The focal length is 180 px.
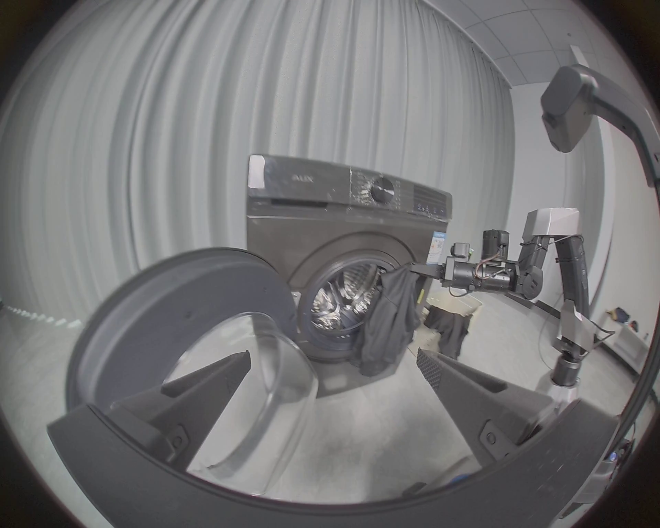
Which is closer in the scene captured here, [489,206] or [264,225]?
[264,225]

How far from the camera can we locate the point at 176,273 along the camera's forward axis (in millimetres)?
129

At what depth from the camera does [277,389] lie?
0.338 metres

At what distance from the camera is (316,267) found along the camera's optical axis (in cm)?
44.0

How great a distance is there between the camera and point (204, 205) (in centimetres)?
72.4

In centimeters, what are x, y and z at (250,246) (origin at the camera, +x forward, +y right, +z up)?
(36.1, -16.6, 3.6)

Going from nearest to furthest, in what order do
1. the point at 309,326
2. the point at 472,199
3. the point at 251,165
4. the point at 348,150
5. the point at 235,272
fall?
the point at 235,272, the point at 251,165, the point at 309,326, the point at 348,150, the point at 472,199

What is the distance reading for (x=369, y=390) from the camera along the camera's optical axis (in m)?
0.711

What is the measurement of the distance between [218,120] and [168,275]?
34.93 inches

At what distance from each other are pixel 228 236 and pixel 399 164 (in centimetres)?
105.1

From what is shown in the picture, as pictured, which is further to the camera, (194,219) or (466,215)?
(466,215)

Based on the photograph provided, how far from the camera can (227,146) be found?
0.668 m

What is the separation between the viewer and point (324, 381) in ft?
1.949

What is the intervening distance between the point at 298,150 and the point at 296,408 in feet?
3.200

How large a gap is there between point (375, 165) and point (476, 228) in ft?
4.639

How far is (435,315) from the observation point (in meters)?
0.754

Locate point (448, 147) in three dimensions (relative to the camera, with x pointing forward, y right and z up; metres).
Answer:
(1.036, 0.901, 0.876)

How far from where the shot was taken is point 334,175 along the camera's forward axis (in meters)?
0.365

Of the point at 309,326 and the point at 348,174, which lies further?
the point at 309,326

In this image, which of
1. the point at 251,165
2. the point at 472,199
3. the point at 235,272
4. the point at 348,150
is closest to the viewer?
the point at 235,272

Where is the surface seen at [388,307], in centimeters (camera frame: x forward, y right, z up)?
(47.2, 16.6, -12.0)

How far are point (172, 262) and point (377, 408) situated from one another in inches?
34.25

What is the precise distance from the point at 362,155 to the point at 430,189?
1.887 feet
